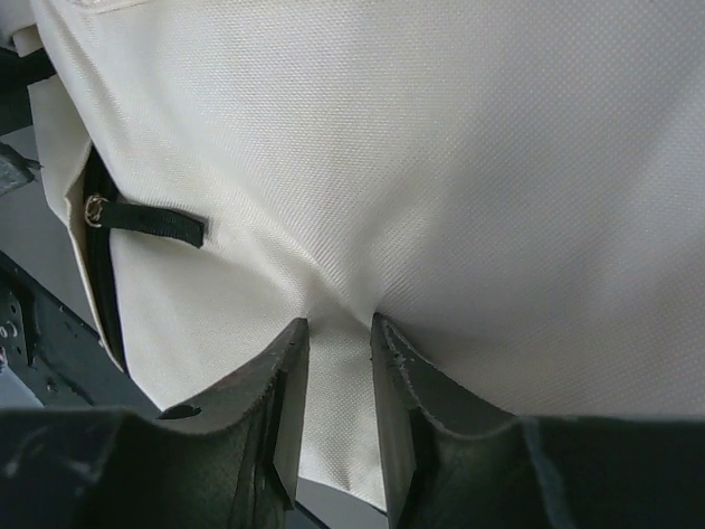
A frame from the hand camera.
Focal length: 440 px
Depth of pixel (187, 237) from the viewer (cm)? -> 16.6 cm
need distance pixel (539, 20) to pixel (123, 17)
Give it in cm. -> 13.0 cm
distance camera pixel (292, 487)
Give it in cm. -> 11.3 cm
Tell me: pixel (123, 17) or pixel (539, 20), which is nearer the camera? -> pixel (539, 20)
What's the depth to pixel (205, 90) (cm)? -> 13.8 cm
